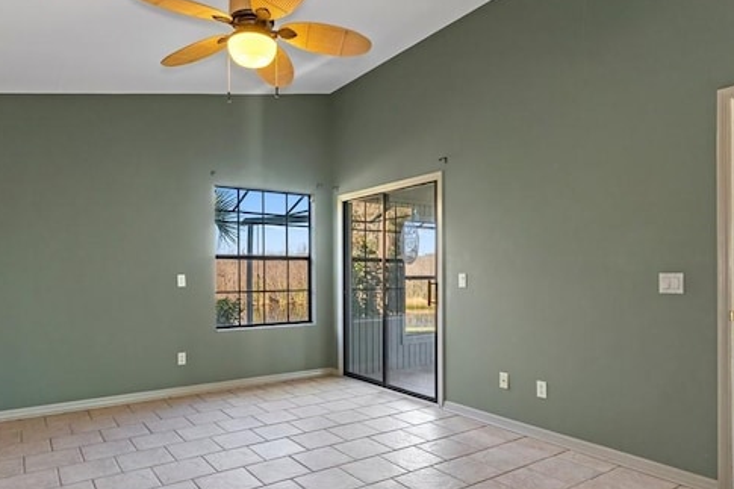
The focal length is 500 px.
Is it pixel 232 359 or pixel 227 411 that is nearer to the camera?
pixel 227 411

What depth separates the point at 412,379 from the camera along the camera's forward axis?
4974 millimetres

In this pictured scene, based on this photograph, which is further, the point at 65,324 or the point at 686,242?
the point at 65,324

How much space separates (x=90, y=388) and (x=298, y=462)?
2413 mm

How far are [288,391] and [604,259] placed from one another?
10.5ft

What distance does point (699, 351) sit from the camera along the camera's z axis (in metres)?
2.97

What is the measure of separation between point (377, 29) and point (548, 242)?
2286 mm

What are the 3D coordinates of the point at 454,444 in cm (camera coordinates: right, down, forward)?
(62, 143, 359)

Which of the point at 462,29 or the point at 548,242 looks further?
the point at 462,29

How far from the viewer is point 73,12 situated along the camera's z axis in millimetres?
3085

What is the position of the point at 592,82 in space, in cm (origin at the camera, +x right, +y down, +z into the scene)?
(148, -107, 351)

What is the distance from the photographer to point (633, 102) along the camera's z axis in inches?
130

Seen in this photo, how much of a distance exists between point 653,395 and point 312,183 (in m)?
3.95

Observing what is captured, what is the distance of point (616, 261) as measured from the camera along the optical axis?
3.35 metres

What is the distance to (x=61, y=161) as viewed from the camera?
4.35 metres

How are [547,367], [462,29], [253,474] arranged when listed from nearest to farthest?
[253,474]
[547,367]
[462,29]

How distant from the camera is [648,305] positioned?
3.19 metres

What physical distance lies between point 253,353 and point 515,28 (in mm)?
3898

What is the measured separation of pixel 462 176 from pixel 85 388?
388 centimetres

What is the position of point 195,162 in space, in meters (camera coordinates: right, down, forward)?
(-1.75, -0.83, 5.06)

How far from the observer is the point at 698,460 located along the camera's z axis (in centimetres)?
294

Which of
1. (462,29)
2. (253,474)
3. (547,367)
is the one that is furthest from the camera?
(462,29)

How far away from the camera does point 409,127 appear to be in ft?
16.2
